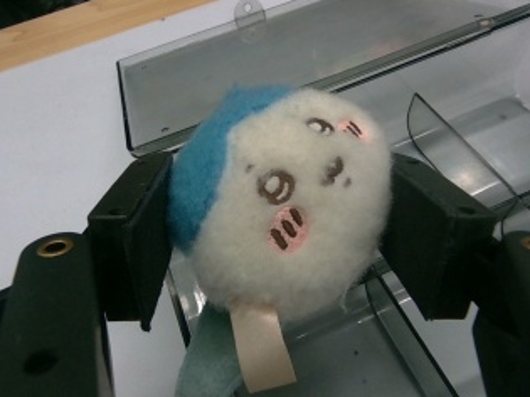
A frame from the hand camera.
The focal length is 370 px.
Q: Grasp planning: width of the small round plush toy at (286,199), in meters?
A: 0.051 meters
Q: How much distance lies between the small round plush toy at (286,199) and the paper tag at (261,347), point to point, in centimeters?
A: 3.1 centimeters
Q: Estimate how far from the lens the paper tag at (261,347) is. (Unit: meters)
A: 0.076 meters
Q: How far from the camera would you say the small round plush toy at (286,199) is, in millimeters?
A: 76 millimeters
